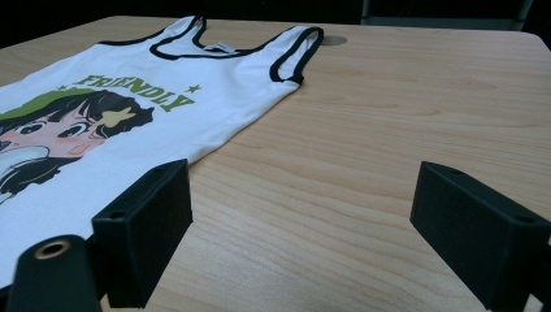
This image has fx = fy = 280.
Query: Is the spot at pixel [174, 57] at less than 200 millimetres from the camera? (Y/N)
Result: N
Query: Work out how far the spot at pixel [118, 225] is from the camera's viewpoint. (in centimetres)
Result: 6.2 centimetres from the camera.
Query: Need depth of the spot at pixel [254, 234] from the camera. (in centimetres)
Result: I'd estimate 15.2 centimetres.
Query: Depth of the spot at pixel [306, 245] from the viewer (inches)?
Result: The spot at pixel [306, 245] sits about 5.7 inches away.
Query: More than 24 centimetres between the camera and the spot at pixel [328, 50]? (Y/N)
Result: Y
